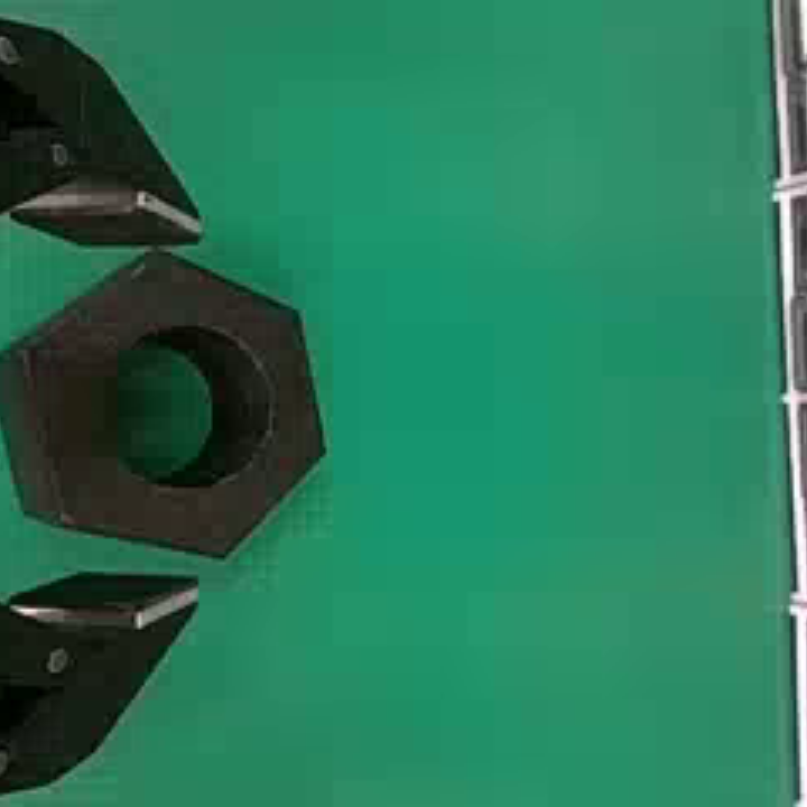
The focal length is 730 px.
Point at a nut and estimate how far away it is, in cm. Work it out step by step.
Position in the image: (277, 398)
Opposite edges: (126, 268), (189, 550)
Size in the image = sqrt((189 - 126)^2 + (550 - 268)^2) = 289 px
Actual size: about 8.5 cm
Distance = focal length * actual size / size in the image = 730 * 8.5 / 289 = 21.5 cm
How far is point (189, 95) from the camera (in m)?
0.276
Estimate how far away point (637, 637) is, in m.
0.447
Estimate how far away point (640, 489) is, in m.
0.453
